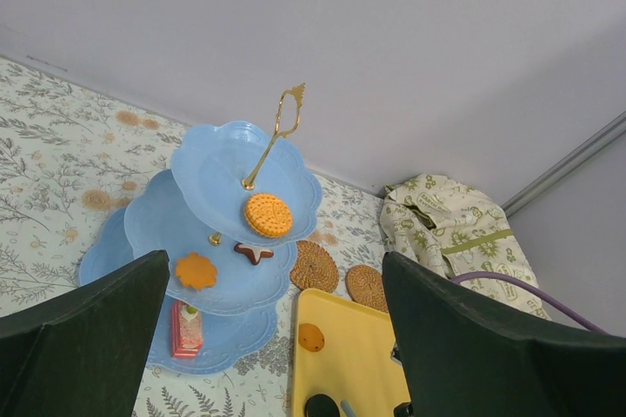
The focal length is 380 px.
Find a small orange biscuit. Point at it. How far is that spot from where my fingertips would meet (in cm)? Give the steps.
Where the fingertips would meet: pixel (276, 259), depth ≈ 14.9 cm
Small orange biscuit: pixel (268, 215), depth ≈ 34.6 cm
Forward = object depth - fingertip depth = 34.6 - 14.9 = 19.7 cm
Right of the fingertips ≈ -1.0 cm
Down from the fingertips ≈ -1.7 cm
Total distance = √(forward² + right² + down²) = √(19.7² + (-1.0)² + (-1.7)²) = 19.8 cm
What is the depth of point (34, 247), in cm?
44.0
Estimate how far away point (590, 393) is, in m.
0.053
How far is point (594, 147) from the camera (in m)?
0.809
